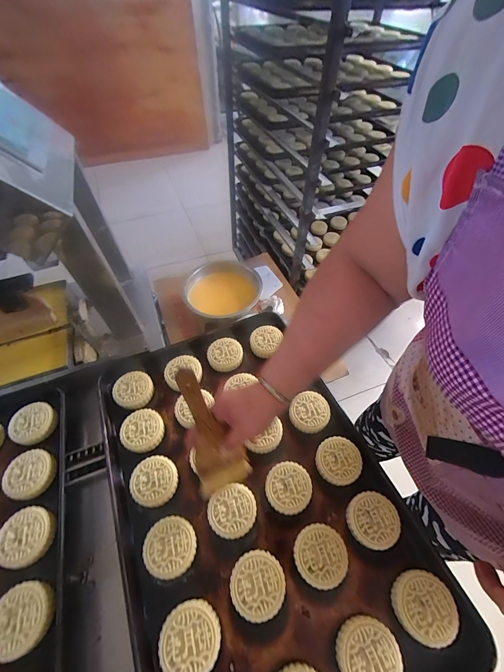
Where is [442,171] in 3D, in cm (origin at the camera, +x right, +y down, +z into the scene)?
(12.9, -11.1, 19.6)

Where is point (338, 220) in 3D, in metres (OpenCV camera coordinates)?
(0.388, -0.515, 1.294)

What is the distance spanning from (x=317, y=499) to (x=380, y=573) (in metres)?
0.119

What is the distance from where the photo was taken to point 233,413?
1.248ft

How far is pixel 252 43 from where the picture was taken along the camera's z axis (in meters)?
1.047

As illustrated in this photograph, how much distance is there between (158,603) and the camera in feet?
1.254

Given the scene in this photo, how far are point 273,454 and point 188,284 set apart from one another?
1.870 feet

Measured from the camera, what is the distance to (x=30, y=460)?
1.567ft

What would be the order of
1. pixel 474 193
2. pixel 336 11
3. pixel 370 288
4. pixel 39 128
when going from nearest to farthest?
1. pixel 474 193
2. pixel 370 288
3. pixel 39 128
4. pixel 336 11

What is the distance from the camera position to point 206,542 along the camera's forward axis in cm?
42.4

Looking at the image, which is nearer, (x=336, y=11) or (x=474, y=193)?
(x=474, y=193)

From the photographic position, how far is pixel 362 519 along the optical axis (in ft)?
1.377

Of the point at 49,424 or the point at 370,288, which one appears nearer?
the point at 370,288

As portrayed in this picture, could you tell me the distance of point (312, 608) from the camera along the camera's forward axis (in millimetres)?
382

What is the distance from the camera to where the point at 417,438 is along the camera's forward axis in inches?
19.93

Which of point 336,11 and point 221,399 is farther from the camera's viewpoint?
point 336,11

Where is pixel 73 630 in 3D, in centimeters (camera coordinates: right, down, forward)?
(-24.0, 39.7, 39.1)

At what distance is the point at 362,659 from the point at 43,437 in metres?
0.562

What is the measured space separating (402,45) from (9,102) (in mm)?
1361

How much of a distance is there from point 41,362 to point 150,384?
9.84 inches

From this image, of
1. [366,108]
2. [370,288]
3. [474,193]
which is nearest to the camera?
[474,193]

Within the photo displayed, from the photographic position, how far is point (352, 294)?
0.346m

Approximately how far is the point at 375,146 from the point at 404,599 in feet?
4.890
